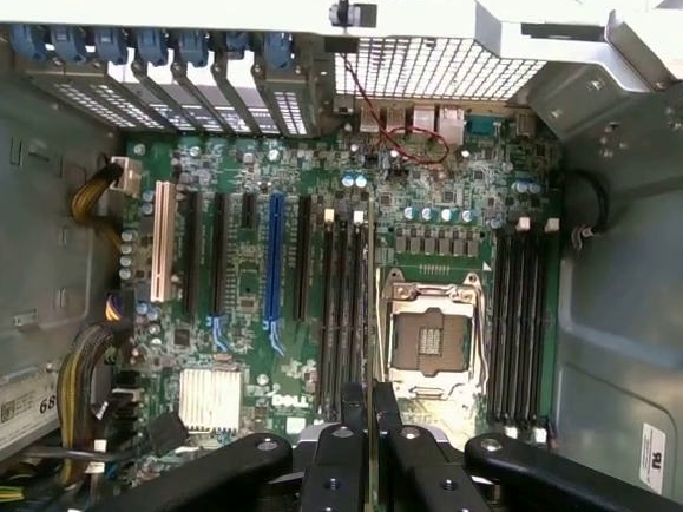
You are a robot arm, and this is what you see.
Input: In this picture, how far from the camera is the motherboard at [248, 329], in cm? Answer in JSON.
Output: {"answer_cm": 33.9}
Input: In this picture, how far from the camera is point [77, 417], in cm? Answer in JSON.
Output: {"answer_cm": 25.8}
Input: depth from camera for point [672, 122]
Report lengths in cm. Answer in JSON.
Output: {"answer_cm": 21.8}
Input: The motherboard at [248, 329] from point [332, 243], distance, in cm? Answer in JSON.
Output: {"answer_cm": 8.8}
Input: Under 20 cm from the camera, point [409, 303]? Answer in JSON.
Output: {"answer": false}
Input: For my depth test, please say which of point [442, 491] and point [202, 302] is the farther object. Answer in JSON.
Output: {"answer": "point [202, 302]"}
